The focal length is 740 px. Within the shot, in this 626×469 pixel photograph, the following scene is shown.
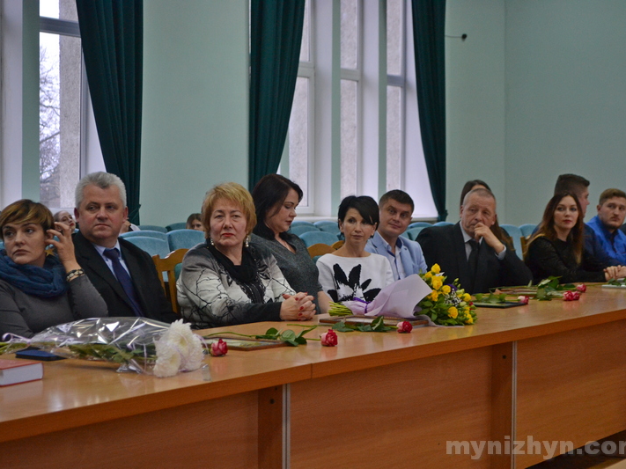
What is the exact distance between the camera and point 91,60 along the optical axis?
6.49 m

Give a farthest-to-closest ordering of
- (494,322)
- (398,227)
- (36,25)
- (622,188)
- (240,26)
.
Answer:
(622,188), (240,26), (36,25), (398,227), (494,322)

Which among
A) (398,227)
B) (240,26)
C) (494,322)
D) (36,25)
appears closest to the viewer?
(494,322)

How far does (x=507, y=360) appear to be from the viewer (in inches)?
96.7

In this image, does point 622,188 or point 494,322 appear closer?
point 494,322

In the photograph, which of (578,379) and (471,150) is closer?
(578,379)

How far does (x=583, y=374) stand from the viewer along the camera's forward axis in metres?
2.89

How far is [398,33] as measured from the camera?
9717 millimetres

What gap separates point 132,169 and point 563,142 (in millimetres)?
6133

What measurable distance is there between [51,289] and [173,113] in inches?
195

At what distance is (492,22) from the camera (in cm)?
1049

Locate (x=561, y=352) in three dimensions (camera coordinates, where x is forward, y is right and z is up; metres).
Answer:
(2.76, 0.93, -0.44)

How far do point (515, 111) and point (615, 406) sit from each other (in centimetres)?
807

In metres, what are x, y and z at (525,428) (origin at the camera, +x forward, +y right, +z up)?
(2.53, 0.73, -0.66)

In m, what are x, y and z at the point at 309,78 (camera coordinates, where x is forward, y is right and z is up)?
(8.73, -0.04, 1.85)

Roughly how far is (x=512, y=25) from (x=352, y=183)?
3554mm

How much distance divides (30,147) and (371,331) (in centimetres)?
493

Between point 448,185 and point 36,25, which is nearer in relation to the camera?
point 36,25

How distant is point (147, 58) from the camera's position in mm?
6914

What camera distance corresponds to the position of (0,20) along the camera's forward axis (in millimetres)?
6357

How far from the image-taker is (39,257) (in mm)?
2425

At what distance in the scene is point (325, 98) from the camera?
28.5ft

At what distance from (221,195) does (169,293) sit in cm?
61
